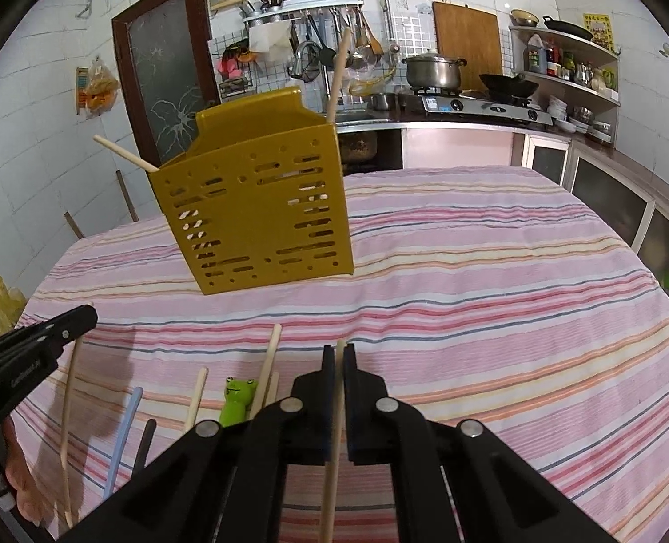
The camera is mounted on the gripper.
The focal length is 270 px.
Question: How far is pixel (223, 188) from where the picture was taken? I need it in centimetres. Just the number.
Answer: 19.1

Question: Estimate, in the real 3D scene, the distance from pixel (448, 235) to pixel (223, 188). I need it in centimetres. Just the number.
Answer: 21.6

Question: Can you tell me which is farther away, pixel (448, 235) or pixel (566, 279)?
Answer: pixel (448, 235)

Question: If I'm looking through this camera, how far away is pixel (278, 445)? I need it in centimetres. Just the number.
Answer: 6.0

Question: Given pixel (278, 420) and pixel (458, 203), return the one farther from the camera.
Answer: pixel (458, 203)

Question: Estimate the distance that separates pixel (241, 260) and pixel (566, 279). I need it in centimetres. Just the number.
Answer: 30.3

